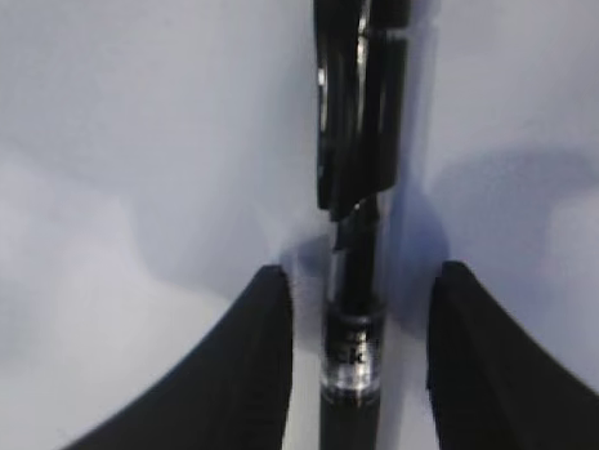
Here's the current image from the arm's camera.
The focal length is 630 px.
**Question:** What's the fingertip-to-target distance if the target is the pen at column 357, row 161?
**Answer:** It measures 3 centimetres.

